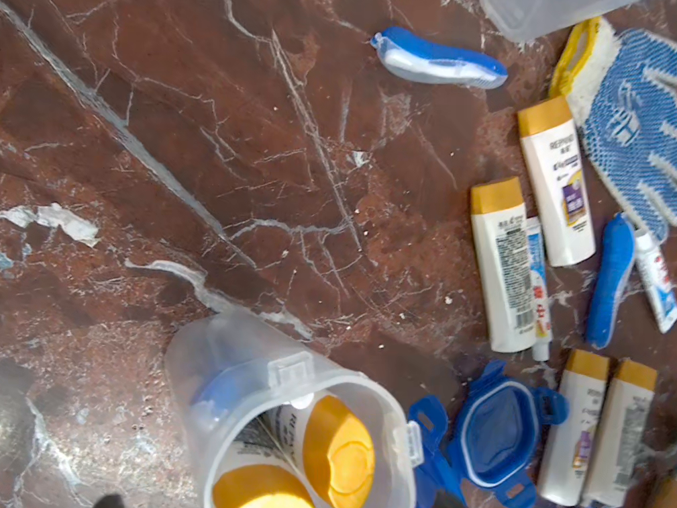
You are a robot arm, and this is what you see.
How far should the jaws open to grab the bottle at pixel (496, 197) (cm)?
3.5 cm
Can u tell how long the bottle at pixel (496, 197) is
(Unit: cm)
11.8 cm
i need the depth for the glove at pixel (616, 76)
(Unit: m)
0.376 m
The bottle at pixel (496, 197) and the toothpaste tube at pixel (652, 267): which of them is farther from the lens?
The toothpaste tube
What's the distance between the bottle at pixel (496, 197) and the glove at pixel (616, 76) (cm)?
17.3 cm
